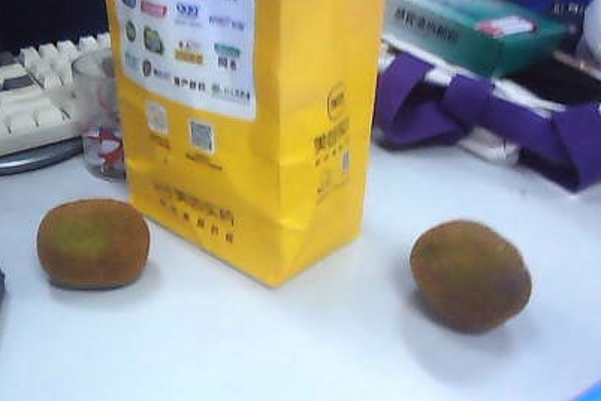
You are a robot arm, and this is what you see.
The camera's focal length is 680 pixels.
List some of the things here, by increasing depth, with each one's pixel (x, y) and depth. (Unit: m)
- brown kiwi fruit: [468, 274]; 0.383 m
- brown kiwi fruit: [88, 243]; 0.414 m
- clear plastic cup: [94, 83]; 0.520 m

